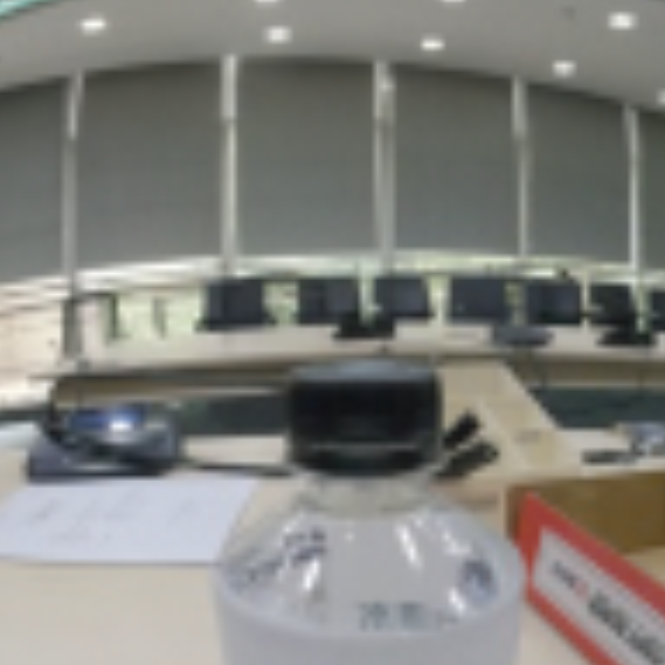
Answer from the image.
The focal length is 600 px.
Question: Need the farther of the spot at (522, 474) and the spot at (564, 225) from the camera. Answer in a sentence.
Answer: Checking the spot at (522, 474) against the spot at (564, 225), the farther from the camera turns out to be the spot at (564, 225).

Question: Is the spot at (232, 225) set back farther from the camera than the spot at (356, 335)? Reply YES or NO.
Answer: YES

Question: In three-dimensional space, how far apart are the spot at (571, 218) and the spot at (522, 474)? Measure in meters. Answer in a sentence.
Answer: In the real scene, the spot at (571, 218) and the spot at (522, 474) are separated by 5.83 metres, point to point.

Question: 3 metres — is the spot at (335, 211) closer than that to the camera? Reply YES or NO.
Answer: NO

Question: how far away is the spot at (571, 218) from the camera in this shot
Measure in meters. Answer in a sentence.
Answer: The spot at (571, 218) appears at a camera distance of 5.69 metres.

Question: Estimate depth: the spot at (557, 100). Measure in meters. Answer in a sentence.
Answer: The distance between the lens and the spot at (557, 100) is 5.56 metres.

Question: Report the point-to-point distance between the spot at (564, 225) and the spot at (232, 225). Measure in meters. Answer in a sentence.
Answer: The vector from the spot at (564, 225) to the spot at (232, 225) has a length of 3.16 metres.

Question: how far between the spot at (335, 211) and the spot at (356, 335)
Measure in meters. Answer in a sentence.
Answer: The distance from the spot at (335, 211) to the spot at (356, 335) is 3.46 metres.

